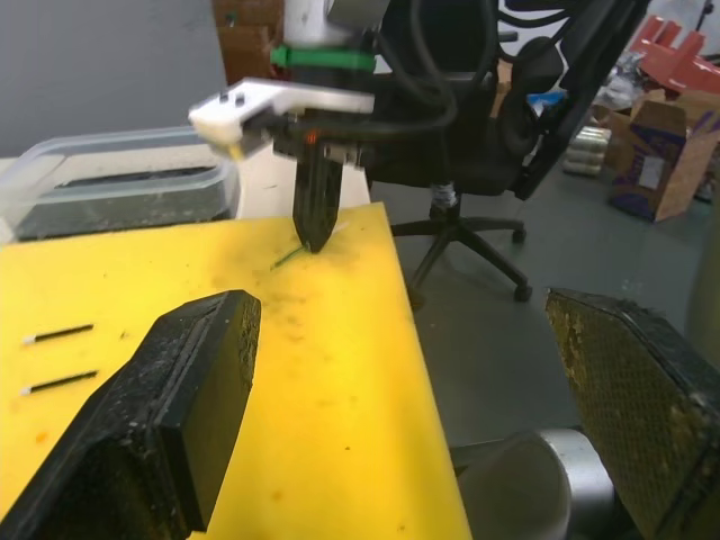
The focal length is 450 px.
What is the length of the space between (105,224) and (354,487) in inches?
12.84

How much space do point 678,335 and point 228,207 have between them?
39.3 cm

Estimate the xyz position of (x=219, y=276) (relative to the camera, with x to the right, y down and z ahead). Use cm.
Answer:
(-10.5, 0.3, 32.5)

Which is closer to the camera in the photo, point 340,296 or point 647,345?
point 647,345

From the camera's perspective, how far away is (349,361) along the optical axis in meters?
0.26

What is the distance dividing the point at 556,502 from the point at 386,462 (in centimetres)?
17.9

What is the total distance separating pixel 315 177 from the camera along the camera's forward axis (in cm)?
29.6

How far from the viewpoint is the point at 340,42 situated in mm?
266

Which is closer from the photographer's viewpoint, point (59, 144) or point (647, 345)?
point (647, 345)

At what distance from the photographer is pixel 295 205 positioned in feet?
1.04

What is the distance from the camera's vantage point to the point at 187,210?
1.287ft

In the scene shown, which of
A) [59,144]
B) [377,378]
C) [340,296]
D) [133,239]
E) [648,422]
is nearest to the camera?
[648,422]

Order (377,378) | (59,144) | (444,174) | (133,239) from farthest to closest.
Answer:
(444,174)
(59,144)
(133,239)
(377,378)

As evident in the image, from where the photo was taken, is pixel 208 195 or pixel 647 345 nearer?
pixel 647 345

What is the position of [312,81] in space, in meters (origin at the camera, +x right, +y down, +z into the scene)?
(-0.031, -0.117, 0.270)

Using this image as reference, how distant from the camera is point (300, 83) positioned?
26.9 cm

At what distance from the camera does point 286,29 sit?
271 mm

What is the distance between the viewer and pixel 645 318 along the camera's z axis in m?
0.07

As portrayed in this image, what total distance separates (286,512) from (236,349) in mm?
144

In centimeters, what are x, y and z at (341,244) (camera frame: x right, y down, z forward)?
(-1.6, -2.2, 34.8)

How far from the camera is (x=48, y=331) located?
0.945 feet

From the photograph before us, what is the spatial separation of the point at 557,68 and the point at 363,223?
84.5 centimetres

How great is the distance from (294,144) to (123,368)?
0.757 ft
